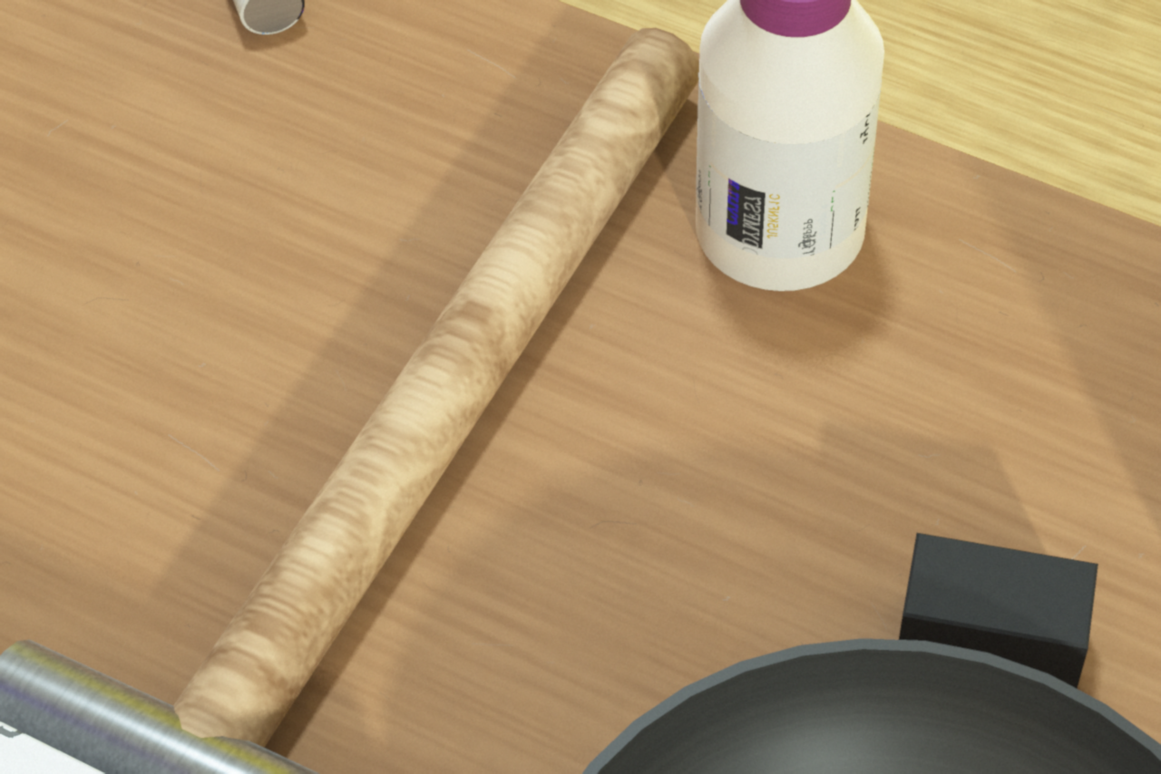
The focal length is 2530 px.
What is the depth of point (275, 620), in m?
0.644
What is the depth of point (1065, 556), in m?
0.681
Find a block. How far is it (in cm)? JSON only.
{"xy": [1001, 604], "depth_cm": 63.7}
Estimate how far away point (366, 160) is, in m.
0.770
